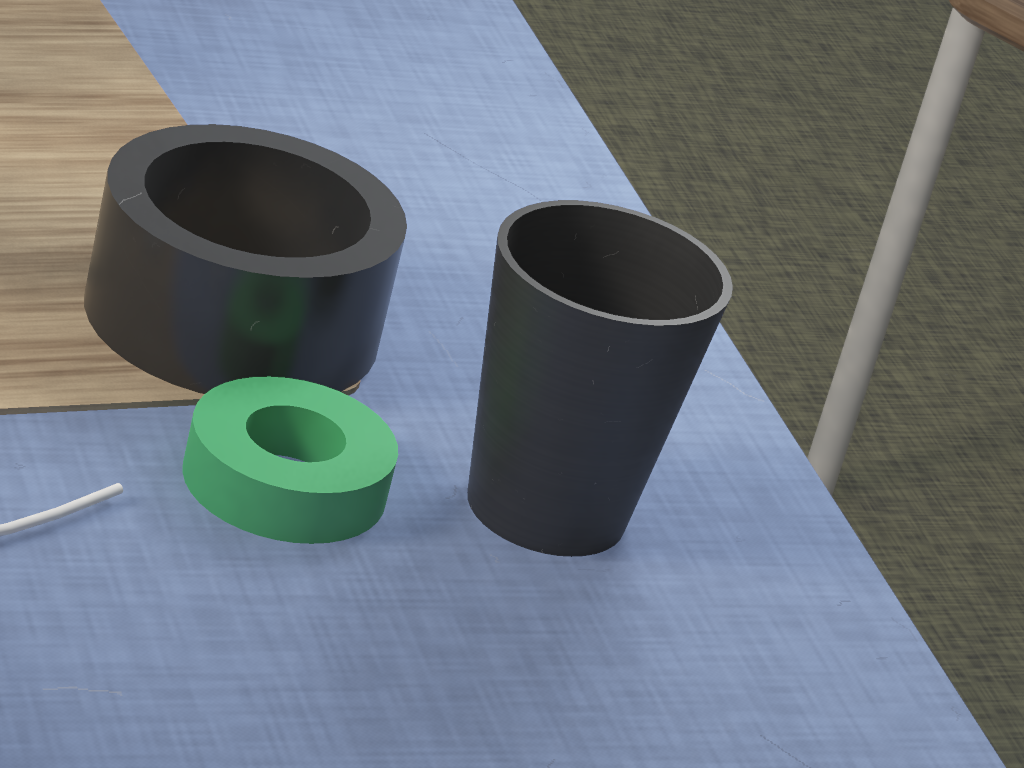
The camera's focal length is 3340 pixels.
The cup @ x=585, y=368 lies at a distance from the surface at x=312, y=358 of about 11.6cm.
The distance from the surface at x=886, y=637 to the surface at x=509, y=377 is 14.8cm.
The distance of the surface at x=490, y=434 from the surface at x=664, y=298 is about 7.2cm.
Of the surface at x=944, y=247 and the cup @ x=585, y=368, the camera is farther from the surface at x=944, y=247.
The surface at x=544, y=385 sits 101.6cm from the camera.
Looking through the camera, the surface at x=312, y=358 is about 108.3cm away.
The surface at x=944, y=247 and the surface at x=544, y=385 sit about 213.1cm from each other.
